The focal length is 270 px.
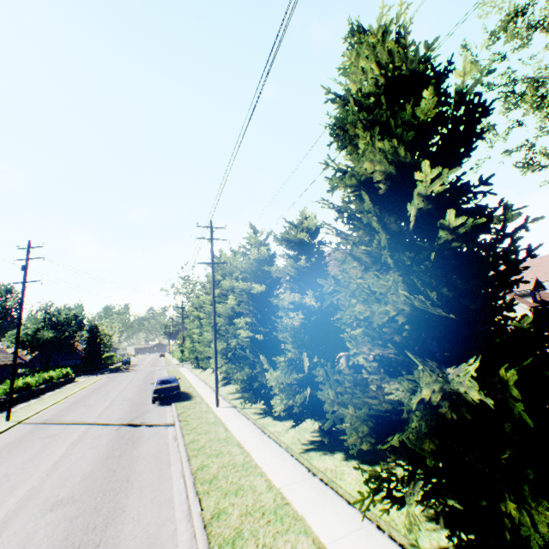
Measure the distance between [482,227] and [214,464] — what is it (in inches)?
388

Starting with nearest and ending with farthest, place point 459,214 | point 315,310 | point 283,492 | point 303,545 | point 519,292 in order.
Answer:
point 303,545 → point 459,214 → point 283,492 → point 315,310 → point 519,292

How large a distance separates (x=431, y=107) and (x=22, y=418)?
26240 millimetres

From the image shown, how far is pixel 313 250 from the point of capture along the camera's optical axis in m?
10.6

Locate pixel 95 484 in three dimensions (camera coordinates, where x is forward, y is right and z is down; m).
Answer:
(8.31, -5.42, 6.35)

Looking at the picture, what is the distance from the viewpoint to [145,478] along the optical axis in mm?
8453

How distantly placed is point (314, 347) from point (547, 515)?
7374mm

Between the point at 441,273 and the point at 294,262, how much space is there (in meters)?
6.15

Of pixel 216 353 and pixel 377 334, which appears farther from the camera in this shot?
pixel 216 353

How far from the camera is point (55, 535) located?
609 centimetres

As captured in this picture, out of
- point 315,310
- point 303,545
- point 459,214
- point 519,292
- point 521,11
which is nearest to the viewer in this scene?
point 303,545

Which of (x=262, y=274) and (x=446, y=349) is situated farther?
(x=262, y=274)

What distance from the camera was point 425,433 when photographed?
5758 mm

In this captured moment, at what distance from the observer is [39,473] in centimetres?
945

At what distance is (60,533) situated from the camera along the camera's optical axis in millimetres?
6137

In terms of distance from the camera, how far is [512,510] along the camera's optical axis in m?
3.71

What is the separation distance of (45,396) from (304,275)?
30332mm

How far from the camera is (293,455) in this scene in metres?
8.90

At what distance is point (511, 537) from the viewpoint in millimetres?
4992

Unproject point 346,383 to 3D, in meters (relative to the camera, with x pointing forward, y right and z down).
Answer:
(6.31, 1.65, 2.49)

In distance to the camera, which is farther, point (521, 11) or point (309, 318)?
point (521, 11)

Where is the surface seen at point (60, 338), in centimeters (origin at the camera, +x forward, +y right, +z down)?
(5488, -4279, 1278)

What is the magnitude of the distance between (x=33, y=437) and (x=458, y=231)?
1992 cm
